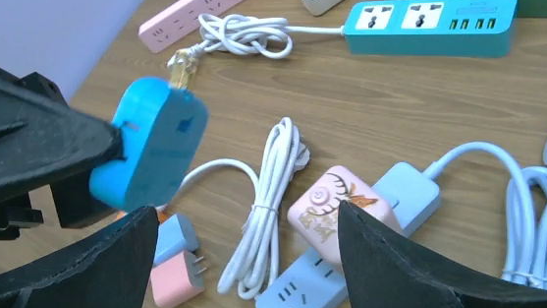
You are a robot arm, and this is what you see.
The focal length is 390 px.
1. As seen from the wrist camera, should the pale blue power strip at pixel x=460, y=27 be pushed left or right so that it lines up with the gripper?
Left
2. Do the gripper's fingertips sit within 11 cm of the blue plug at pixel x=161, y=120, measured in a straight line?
Yes
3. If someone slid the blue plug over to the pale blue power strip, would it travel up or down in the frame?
Up
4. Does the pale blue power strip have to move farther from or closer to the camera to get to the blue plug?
Closer
